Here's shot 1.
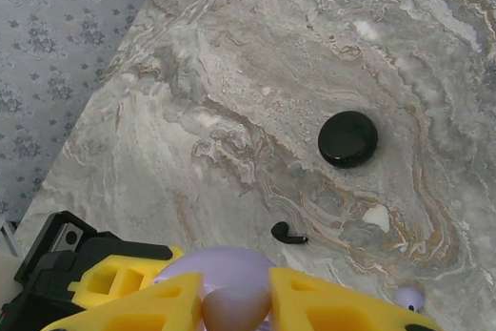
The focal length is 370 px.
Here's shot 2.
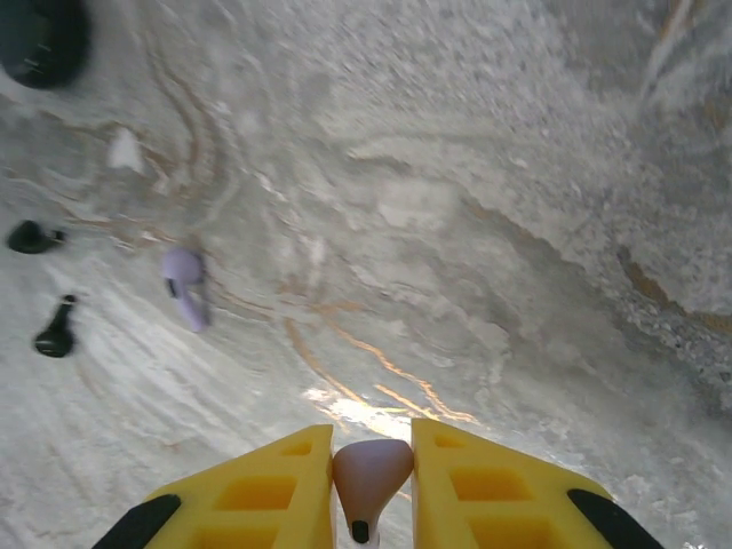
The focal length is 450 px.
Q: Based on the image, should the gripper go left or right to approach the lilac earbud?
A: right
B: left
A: B: left
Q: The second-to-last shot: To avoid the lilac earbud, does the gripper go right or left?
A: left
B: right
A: A: left
